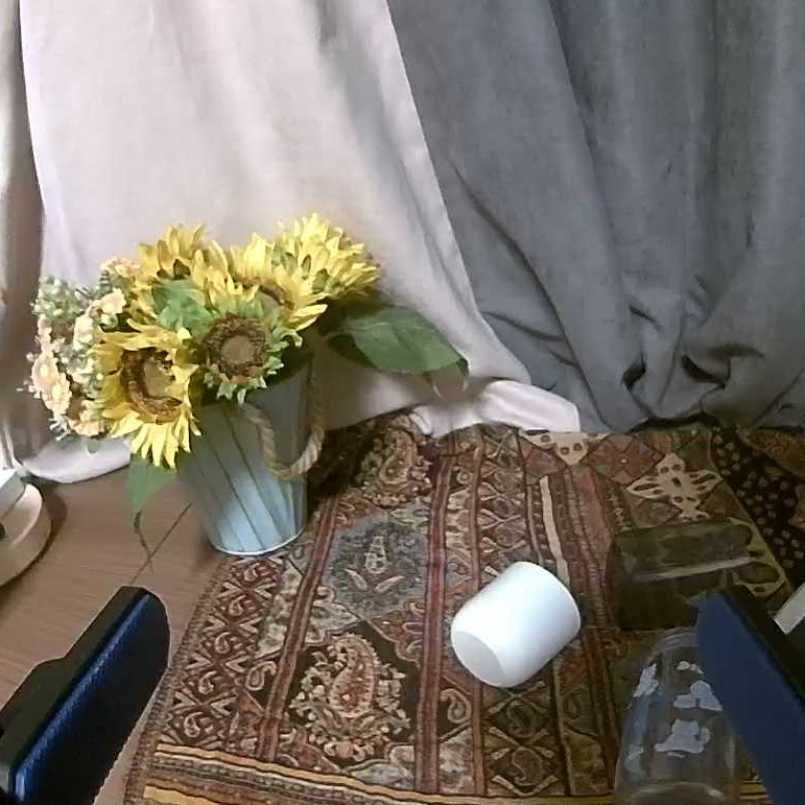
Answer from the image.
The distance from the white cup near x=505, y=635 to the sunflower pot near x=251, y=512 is two hundred forty-eight millimetres.
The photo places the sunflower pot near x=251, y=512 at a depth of five hundred twenty millimetres.
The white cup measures eighty-three millimetres across.
